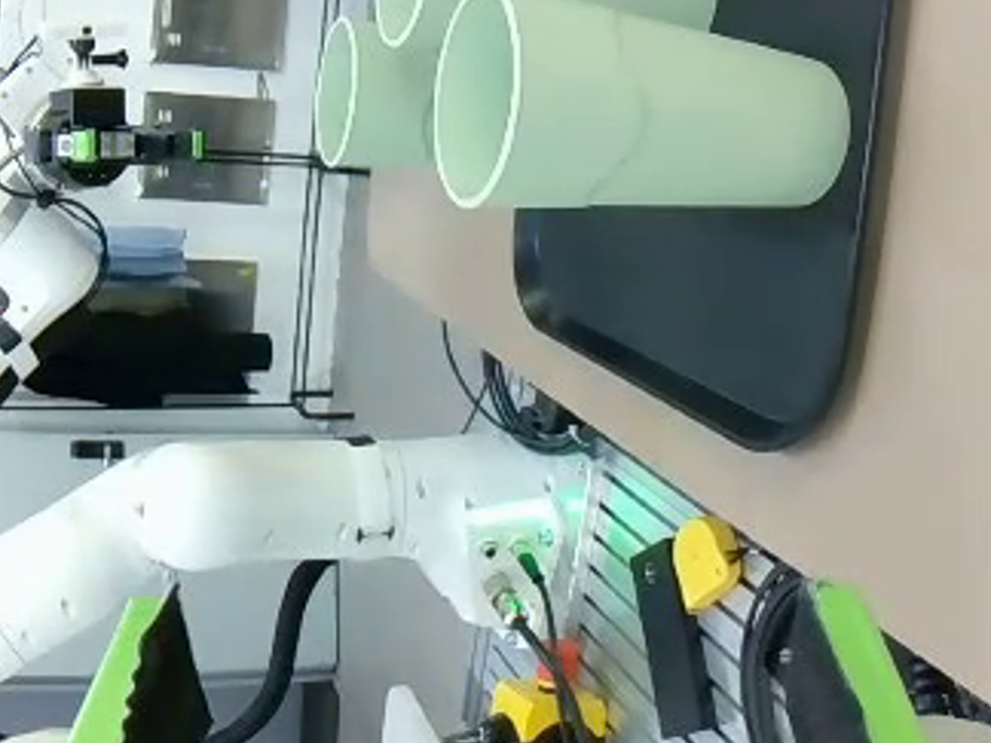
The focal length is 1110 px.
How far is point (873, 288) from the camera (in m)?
0.433
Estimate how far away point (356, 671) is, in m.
4.366
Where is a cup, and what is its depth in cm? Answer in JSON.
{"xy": [570, 102], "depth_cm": 38.5}
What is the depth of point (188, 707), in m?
0.133
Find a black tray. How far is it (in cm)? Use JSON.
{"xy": [720, 310], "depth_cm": 53.2}
